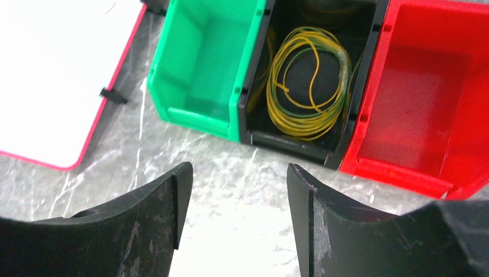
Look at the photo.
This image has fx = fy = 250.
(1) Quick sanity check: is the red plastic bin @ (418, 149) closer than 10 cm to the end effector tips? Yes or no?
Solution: No.
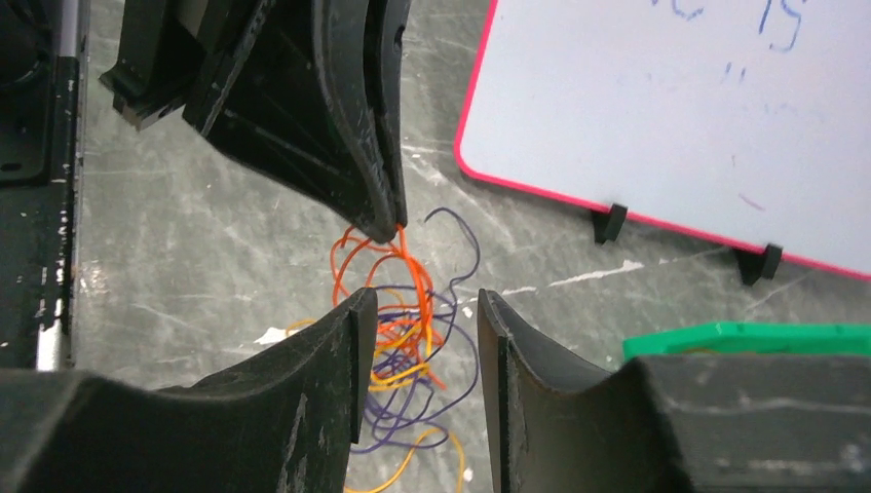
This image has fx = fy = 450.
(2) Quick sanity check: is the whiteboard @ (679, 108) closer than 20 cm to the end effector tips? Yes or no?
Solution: No.
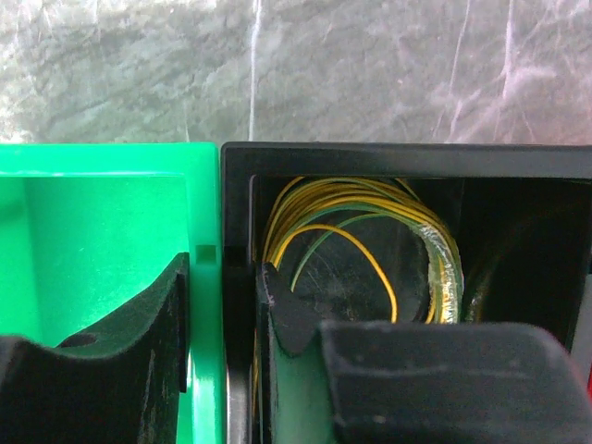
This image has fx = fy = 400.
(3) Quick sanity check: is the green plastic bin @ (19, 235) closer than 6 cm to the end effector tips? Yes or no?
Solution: No.
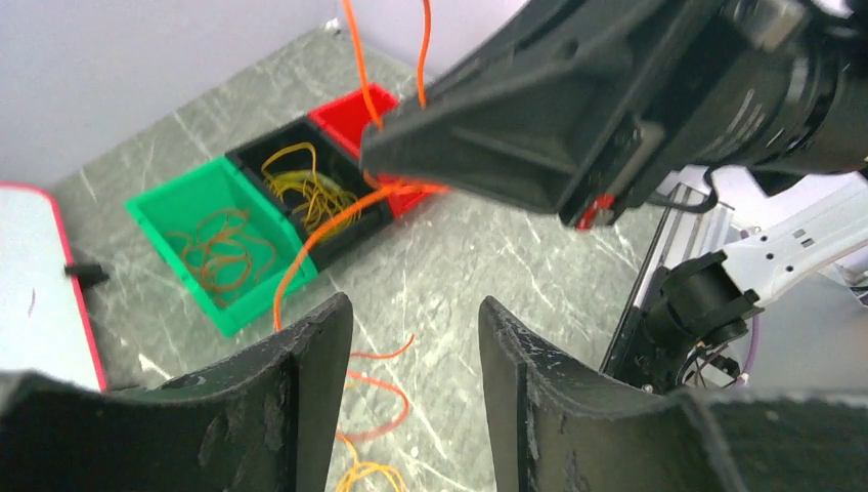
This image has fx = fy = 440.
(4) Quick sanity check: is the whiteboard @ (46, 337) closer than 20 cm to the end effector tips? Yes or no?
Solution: No.
